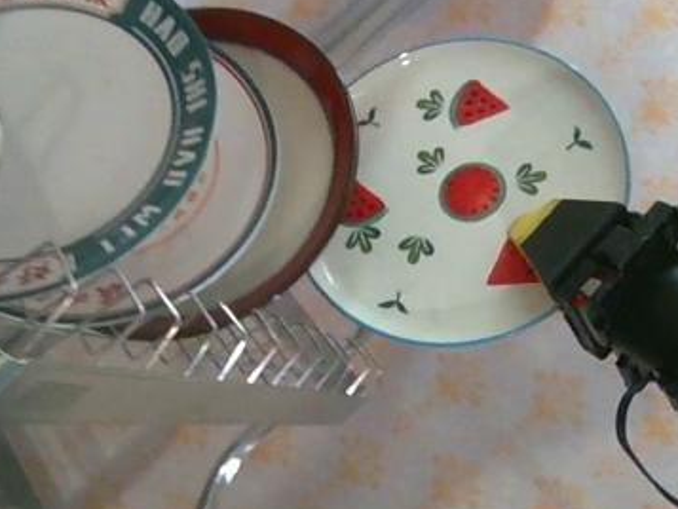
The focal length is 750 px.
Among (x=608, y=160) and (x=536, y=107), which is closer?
(x=608, y=160)

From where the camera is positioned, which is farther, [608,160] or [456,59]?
[456,59]

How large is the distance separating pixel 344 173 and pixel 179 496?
0.487 metres

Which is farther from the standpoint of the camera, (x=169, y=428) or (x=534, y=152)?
(x=169, y=428)

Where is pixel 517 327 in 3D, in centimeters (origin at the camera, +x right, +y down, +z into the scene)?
(9.7, 4.0, 39.9)

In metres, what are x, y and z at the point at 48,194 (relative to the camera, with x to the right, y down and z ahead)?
(-0.122, -0.025, 0.330)

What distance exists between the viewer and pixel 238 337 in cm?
41.0

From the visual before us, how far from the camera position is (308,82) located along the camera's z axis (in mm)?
434

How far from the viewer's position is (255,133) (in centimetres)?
39.9

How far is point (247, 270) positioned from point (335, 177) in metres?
0.070

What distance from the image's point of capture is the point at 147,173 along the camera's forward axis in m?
0.332

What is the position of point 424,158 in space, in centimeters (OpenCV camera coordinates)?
(5.5, -6.0, 47.2)

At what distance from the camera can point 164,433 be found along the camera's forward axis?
30.88 inches

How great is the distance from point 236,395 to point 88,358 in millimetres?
98

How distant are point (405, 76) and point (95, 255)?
0.258m

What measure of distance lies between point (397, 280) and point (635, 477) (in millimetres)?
324

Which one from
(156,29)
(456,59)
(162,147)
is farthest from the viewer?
(456,59)

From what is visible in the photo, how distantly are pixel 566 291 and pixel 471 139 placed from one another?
0.463 feet

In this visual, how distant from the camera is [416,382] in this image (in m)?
0.697

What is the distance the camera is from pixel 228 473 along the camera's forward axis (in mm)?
602

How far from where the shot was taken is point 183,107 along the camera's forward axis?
344mm

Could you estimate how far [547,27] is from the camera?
71.6 centimetres

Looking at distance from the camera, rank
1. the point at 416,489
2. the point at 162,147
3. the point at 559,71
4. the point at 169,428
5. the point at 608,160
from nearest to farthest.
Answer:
1. the point at 162,147
2. the point at 608,160
3. the point at 559,71
4. the point at 416,489
5. the point at 169,428
